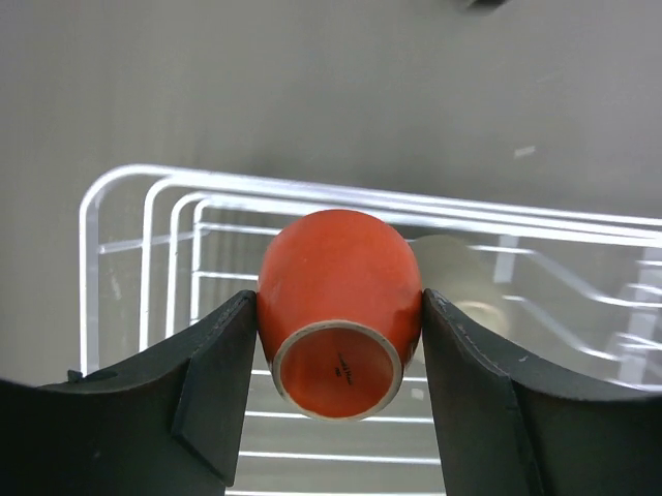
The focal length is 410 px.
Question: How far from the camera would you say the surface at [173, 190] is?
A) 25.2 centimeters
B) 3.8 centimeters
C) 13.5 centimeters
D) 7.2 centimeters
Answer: A

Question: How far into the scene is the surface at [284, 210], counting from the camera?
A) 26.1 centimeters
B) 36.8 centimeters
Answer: A

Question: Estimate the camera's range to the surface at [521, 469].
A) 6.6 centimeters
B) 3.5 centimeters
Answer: A

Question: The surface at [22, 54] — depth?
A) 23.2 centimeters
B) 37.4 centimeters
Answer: A

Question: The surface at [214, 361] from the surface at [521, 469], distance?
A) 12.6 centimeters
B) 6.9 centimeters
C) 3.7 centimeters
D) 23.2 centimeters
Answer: B

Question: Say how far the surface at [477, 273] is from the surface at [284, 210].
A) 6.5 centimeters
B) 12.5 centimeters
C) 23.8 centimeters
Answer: B

